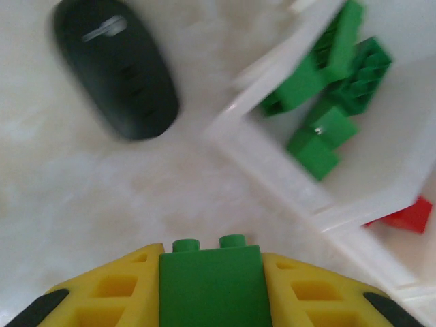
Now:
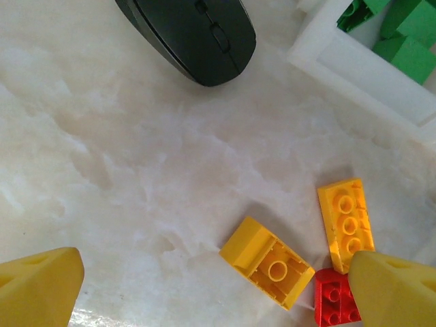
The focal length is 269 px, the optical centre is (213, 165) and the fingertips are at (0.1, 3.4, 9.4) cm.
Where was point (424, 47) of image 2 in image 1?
[327, 147]
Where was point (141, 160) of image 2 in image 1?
[45, 196]
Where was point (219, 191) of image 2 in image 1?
[117, 238]
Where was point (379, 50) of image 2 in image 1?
[293, 141]
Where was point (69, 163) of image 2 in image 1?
out of view
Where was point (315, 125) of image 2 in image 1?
[226, 191]
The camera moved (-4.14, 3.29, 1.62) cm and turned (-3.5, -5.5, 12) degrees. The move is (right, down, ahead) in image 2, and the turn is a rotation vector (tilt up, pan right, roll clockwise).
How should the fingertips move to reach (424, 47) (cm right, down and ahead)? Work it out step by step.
In image 1: (327, 147)
Lens distortion: small
Corrected for the turn = (327, 147) rotated by (3.5, 5.5, -12) degrees = (351, 102)
Parallax in x = 351 - 424 = -73 px
Pixels from centre = 351 - 213 = 138 px
Depth = (focal length × move right - pixels from centre × move ahead) / parallax = (269 × (-4.14) - 138 × 1.62) / (-73) = (-1113.66 - 223.56) / (-73) = -1337.22 / (-73) = 18.3 cm
Right of the camera ≈ 14.6 cm
Down from the camera ≈ -8.1 cm
From the fingertips = (right, down, depth) - fingertips = (14.6, -8.1, 18.3) - (0.1, 3.4, 9.4) = (14.5, -11.5, 8.9) cm
Between the fingers? no
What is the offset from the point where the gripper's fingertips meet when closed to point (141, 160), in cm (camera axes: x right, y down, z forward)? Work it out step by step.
In image 1: (45, 196)
Lens distortion: small
Corrected for the turn = (45, 196) rotated by (3.5, 5.5, -12) degrees = (88, 208)
Parallax in x = 88 - 141 = -53 px
Pixels from centre = 88 - 213 = -125 px
Depth = (focal length × move right - pixels from centre × move ahead) / parallax = (269 × (-4.14) - (-125) × 1.62) / (-53) = (-1113.66 - (-202.5)) / (-53) = -911.16 / (-53) = 17.2 cm
Right of the camera = (x - centre x) × depth / focal length = (141 - 213) × 17.2 / 269 = -4.6 cm
Down from the camera = (y - centre y) × depth / focal length = (160 - 165) × 17.2 / 269 = -0.3 cm
From the fingertips = (right, down, depth) - fingertips = (-4.6, -0.3, 17.2) - (0.1, 3.4, 9.4) = (-4.7, -3.7, 7.8) cm
Between the fingers? no
